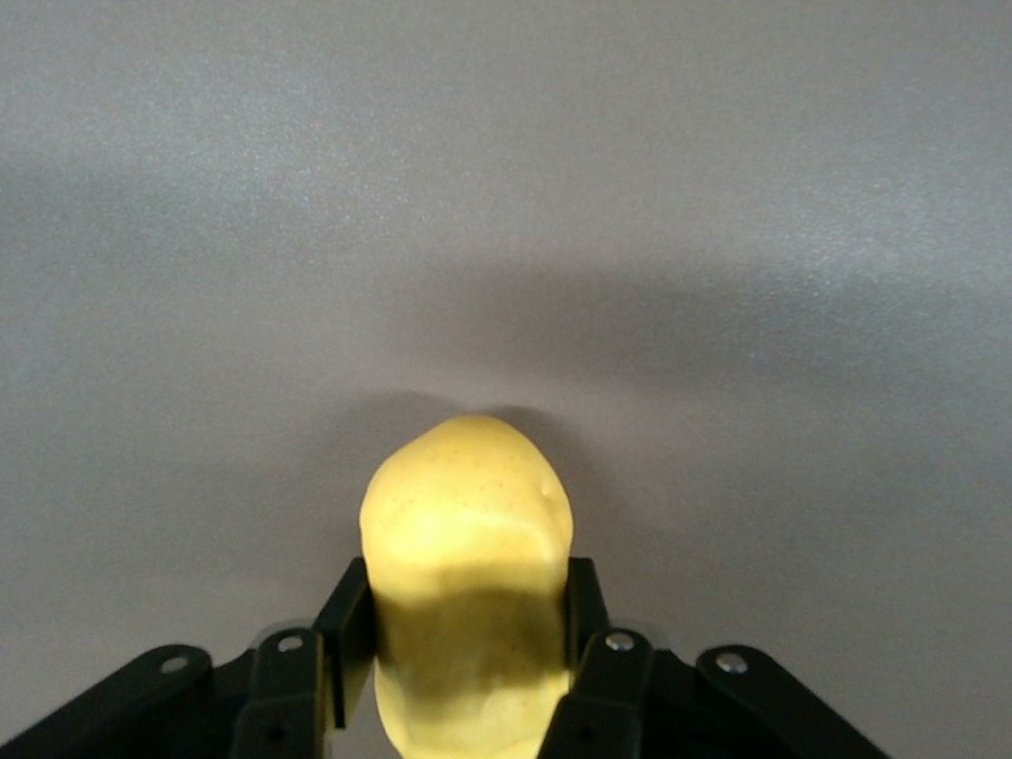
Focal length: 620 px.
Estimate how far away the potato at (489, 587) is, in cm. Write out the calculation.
Physical size ≈ 4.3 cm
Opposite edges: (370, 587), (565, 587)
Apparent size = 565 - 370 = 195 px
Depth = focal length × physical size / apparent size = 620 × 4.3 / 195 = 13.7 cm
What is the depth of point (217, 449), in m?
0.170
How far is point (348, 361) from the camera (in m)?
0.164
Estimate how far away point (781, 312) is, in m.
0.158
